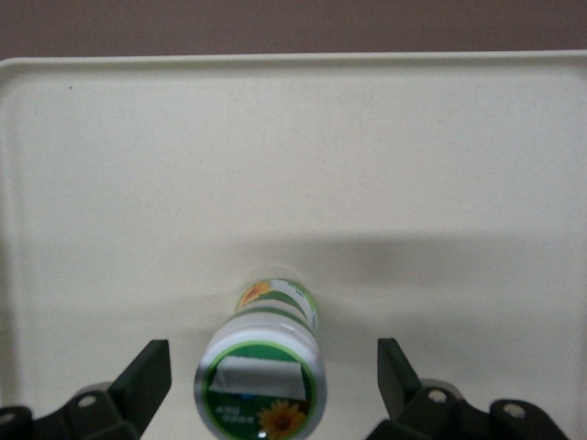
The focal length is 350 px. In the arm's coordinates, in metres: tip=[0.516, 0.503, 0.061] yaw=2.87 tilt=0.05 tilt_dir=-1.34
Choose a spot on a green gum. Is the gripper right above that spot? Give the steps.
Green gum: at (261, 386)
Going straight down, the gripper lands at: (275, 341)
Gap right in the image ~ -0.003 m
Gap up in the image ~ -0.006 m
Image right, in the arm's axes = (cos(yaw), sin(yaw)) = (cos(2.87), sin(2.87)) = (-0.963, 0.268)
Image up, in the arm's axes = (-sin(yaw), cos(yaw)) = (-0.268, -0.963)
Move = gap right * image right + gap up * image up = -0.003 * (-0.963, 0.268) + (-0.006) * (-0.268, -0.963) = (0.004, 0.005) m
New position = tip + move = (0.516, 0.503) + (0.004, 0.005) = (0.520, 0.508) m
Length of the move = sqrt(0.004**2 + 0.005**2) = 0.006 m
Lined up (within 0.02 m)? 0.006 < 0.02, so yes
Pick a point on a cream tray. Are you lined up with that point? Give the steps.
Cream tray: at (293, 165)
Going straight down, the gripper lands at: (275, 341)
Gap right in the image ~ 0.007 m
Gap up in the image ~ 0.082 m
Image right, in the arm's axes = (cos(yaw), sin(yaw)) = (cos(2.87), sin(2.87)) = (-0.963, 0.268)
Image up, in the arm's axes = (-sin(yaw), cos(yaw)) = (-0.268, -0.963)
Move = gap right * image right + gap up * image up = 0.007 * (-0.963, 0.268) + 0.082 * (-0.268, -0.963) = (-0.029, -0.077) m
New position = tip + move = (0.516, 0.503) + (-0.029, -0.077) = (0.487, 0.426) m
Length of the move = sqrt((-0.029)**2 + (-0.077)**2) = 0.082 m
Lined up (within 0.02 m)? 0.082 >= 0.02, so no
